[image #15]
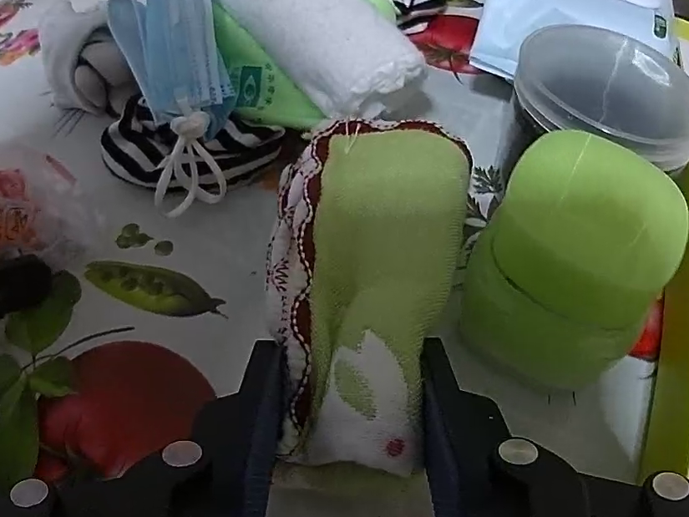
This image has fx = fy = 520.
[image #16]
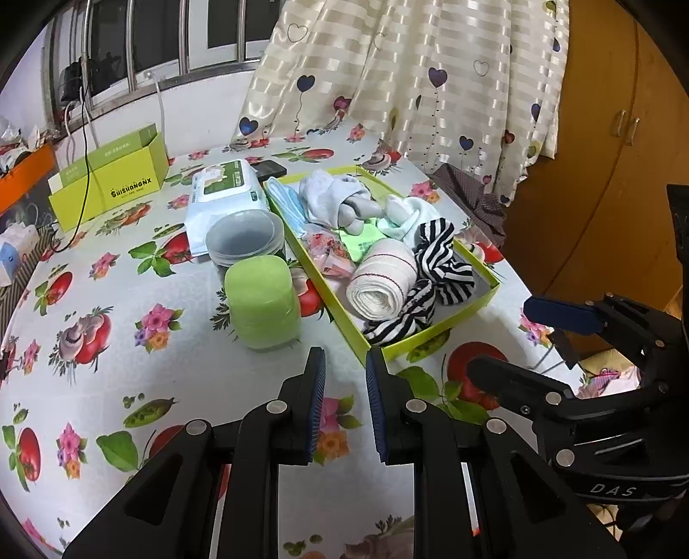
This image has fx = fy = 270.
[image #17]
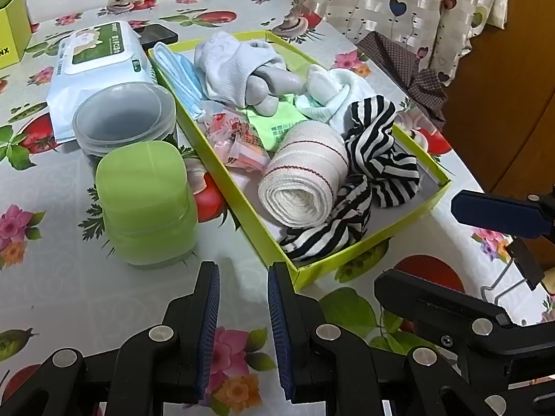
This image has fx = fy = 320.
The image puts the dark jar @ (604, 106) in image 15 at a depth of 6 in.
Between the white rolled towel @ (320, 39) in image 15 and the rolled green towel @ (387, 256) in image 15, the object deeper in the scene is the white rolled towel.
